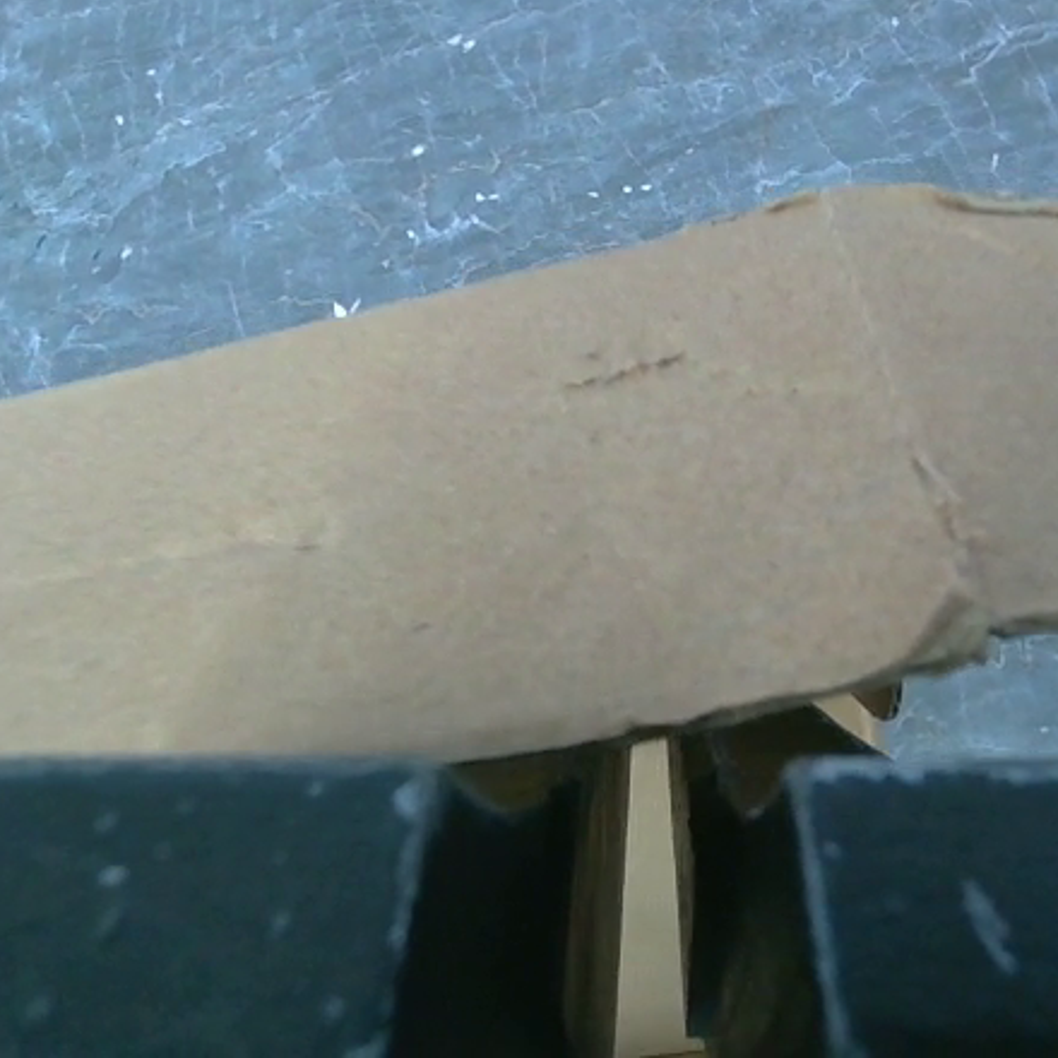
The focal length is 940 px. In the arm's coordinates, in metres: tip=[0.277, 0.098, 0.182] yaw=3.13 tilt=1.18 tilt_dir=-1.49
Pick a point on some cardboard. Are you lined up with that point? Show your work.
Cardboard: at (741, 467)
Spot straight below the gripper: (647, 589)
Offset right in the picture ~ 0.023 m
Offset up in the picture ~ -0.003 m
Picture right, in the arm's axes = (cos(yaw), sin(yaw)) = (cos(3.13), sin(3.13)) = (-1.000, 0.012)
Picture up, in the arm's axes = (-sin(yaw), cos(yaw)) = (-0.012, -1.000)
Move = offset right * picture right + offset up * picture up = 0.023 * (-1.000, 0.012) + (-0.003) * (-0.012, -1.000) = (-0.023, 0.003) m
New position = tip + move = (0.277, 0.098) + (-0.023, 0.003) = (0.254, 0.101) m
Distance to move = sqrt((-0.023)**2 + 0.003**2) = 0.023 m
Lined up (within 0.02 m)? 0.023 >= 0.02, so no
